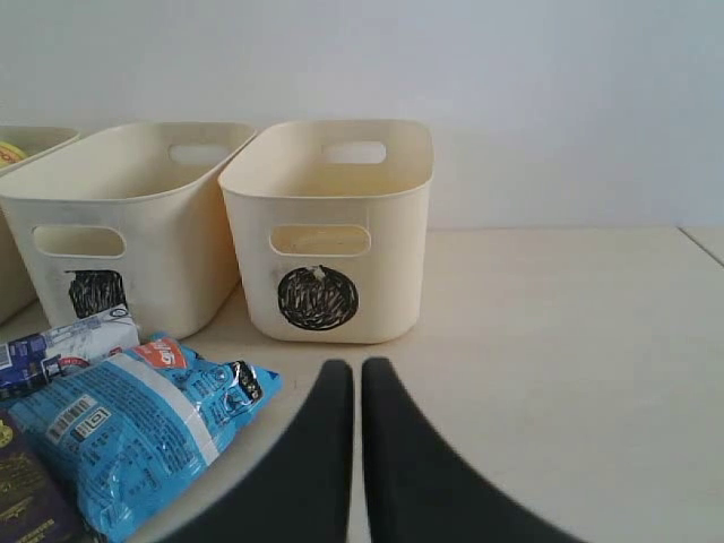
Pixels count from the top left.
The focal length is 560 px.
what depth is the surface at (71, 148) at
Use mm. Answer in a sentence. Along the camera's viewing axis, the surface at (71, 148) is 562 mm out.
In this picture, how far from the camera is the surface at (298, 28) in mm? Answer in a sentence. Measured from the camera, the surface at (298, 28) is 590 mm away.
ok so the surface at (49, 354) and the surface at (686, 232), which one is further away from the camera in this shot
Answer in a sentence. Measured from the camera, the farther of the surface at (49, 354) and the surface at (686, 232) is the surface at (686, 232).
depth from camera for the surface at (48, 459)
Use mm. Answer in a sentence. In this image, the depth of the surface at (48, 459) is roughly 341 mm.
Estimate depth: the surface at (82, 78). Use mm. Answer in a sentence. The distance between the lens and the surface at (82, 78) is 628 mm.
